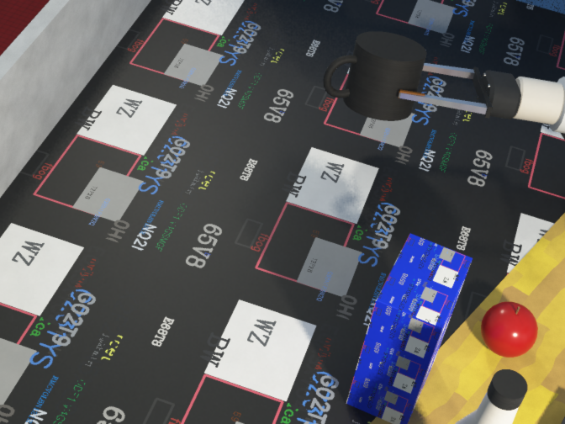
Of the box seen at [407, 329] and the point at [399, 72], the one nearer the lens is the box seen at [407, 329].
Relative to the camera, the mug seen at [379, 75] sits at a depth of 1.3 m.
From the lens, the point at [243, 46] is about 1.6 m away.
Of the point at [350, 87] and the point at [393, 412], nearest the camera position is the point at [393, 412].
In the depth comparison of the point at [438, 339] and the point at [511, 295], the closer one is the point at [438, 339].
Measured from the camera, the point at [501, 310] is 1.2 m away.
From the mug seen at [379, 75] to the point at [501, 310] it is 0.3 m.
